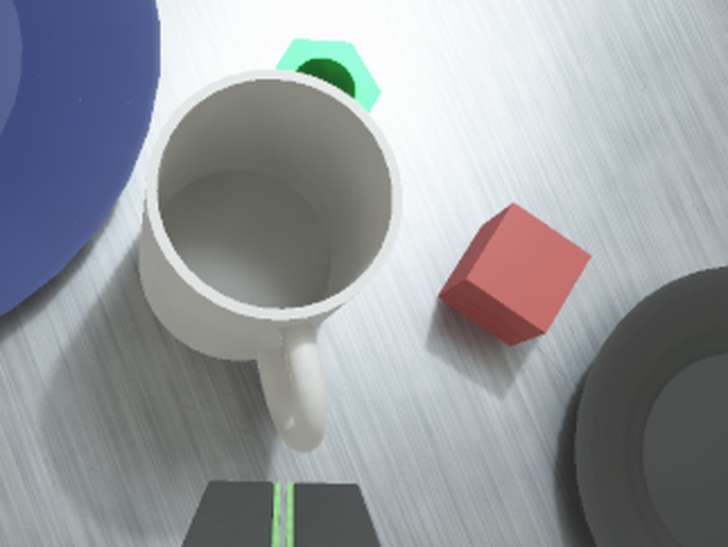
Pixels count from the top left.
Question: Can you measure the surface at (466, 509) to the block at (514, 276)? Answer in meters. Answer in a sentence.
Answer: A string stretched from the surface at (466, 509) to the block at (514, 276) would measure 0.088 m.

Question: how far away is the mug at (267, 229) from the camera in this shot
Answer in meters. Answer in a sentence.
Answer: The z-distance from the camera to the mug at (267, 229) is 0.385 m.

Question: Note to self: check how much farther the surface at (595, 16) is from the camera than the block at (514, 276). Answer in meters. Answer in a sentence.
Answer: Subtracting the depth of the block at (514, 276) from that of the surface at (595, 16) gives 0.069 m.

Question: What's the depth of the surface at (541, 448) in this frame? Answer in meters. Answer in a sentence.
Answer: In this image, the depth of the surface at (541, 448) is roughly 0.396 m.

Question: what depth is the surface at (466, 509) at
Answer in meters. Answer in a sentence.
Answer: The surface at (466, 509) lies at roughly 0.385 m from the camera.

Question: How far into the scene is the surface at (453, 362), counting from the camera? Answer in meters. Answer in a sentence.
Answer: The depth of the surface at (453, 362) is 0.395 m.

